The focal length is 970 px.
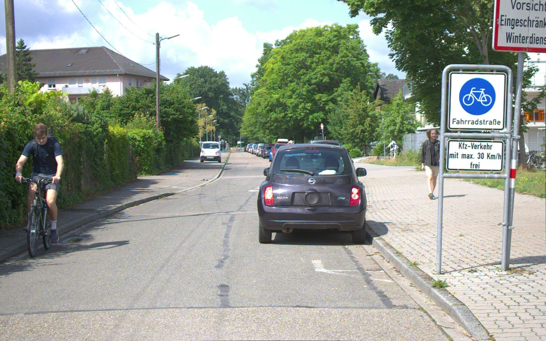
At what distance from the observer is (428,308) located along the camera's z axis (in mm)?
8769

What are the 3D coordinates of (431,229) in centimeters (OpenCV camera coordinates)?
(257, 99, 1564)

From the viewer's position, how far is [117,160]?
34.4 m

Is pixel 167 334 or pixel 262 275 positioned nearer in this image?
pixel 167 334

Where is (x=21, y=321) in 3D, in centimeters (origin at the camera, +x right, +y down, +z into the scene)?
(-214, 131, 835)

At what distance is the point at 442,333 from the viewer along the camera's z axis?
764 cm

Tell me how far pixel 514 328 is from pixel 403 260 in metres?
4.28

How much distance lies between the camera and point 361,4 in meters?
40.4

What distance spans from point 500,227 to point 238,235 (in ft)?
14.0

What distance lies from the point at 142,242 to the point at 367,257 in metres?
4.06

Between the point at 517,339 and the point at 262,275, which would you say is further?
the point at 262,275

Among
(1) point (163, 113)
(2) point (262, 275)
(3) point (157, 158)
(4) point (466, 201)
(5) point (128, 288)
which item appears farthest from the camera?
(1) point (163, 113)

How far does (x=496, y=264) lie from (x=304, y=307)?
280cm

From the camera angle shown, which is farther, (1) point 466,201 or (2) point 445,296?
(1) point 466,201

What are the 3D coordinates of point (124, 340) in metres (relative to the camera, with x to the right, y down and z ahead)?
(-1.13, 1.32, 7.47)

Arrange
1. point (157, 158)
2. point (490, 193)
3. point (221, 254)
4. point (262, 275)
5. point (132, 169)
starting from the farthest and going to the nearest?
1. point (157, 158)
2. point (132, 169)
3. point (490, 193)
4. point (221, 254)
5. point (262, 275)

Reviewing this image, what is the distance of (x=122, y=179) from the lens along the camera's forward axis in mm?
35004

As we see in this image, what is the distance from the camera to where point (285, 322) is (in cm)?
805

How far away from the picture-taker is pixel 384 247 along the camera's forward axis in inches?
552

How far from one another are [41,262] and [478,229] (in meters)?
6.64

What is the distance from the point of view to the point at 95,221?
2020 centimetres

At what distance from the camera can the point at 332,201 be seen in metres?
14.4

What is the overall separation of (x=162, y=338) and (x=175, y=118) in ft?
169
